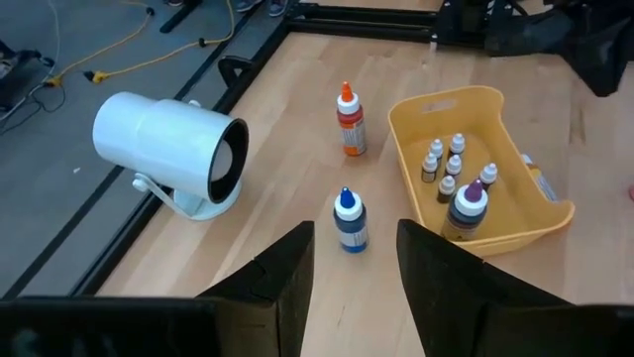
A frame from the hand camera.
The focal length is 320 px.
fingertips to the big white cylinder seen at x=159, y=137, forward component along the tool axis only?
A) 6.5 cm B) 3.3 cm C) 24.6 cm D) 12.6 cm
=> C
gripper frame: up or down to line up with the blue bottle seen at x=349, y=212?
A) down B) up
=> A
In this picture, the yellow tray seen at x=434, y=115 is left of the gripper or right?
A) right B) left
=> A
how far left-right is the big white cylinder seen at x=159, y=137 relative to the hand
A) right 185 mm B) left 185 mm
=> B
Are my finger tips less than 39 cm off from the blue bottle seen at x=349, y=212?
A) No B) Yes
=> B
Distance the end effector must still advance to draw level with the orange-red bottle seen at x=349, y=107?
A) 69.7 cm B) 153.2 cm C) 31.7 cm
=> C
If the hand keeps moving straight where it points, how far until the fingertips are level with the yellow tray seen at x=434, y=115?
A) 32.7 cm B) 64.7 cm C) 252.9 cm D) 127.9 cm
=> A
